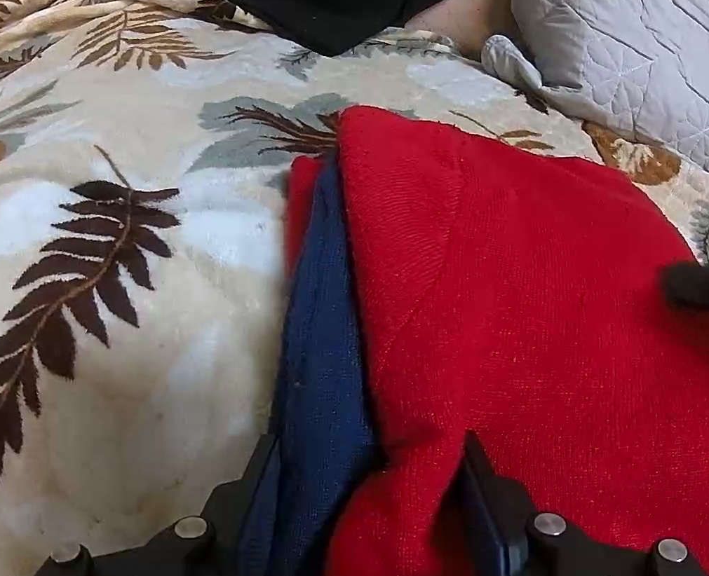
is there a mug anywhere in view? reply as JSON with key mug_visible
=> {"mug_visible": false}
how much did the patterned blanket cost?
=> can't tell from a photo
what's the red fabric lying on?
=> The red fabric is lying on a cream blanket with a leaf print.
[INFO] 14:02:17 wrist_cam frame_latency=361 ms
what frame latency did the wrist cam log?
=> The wrist cam logged a frame latency of 361 ms.
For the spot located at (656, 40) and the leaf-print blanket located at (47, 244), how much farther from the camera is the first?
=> Around 16.7 cm.
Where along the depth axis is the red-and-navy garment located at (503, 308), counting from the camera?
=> Around 12.8 cm.
